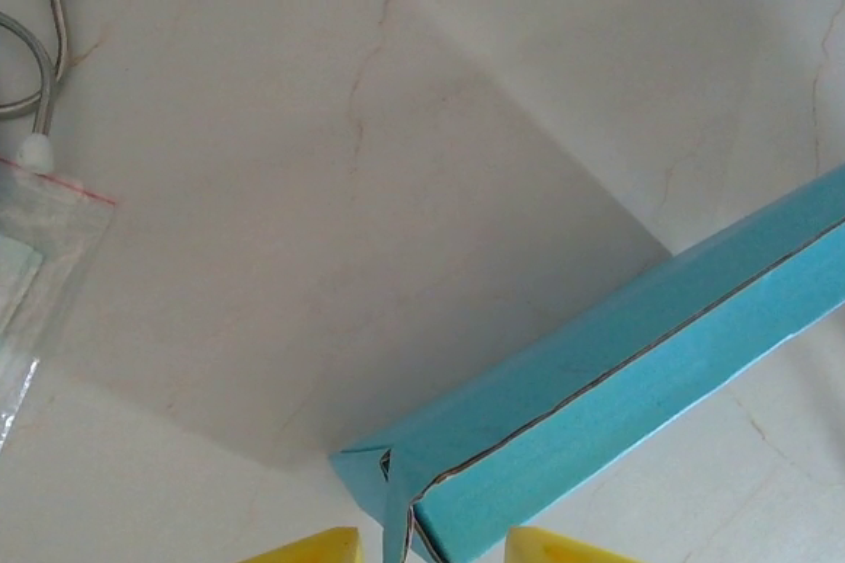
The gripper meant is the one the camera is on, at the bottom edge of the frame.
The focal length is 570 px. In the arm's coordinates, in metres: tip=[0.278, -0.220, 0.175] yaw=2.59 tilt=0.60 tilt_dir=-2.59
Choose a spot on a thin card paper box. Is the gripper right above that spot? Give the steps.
Thin card paper box: at (799, 258)
Spot straight below the gripper: (328, 457)
Gap right in the picture ~ 0.107 m
Gap up in the picture ~ 0.060 m
Picture right, in the arm's axes = (cos(yaw), sin(yaw)) = (cos(2.59), sin(2.59)) = (-0.852, 0.524)
Picture up, in the arm's axes = (-sin(yaw), cos(yaw)) = (-0.524, -0.852)
Move = gap right * picture right + gap up * picture up = 0.107 * (-0.852, 0.524) + 0.060 * (-0.524, -0.852) = (-0.123, 0.005) m
Goal = tip + move = (0.278, -0.220) + (-0.123, 0.005) = (0.155, -0.215) m
Distance to move = sqrt((-0.123)**2 + 0.005**2) = 0.123 m
Lined up (within 0.02 m)? 0.123 >= 0.02, so no
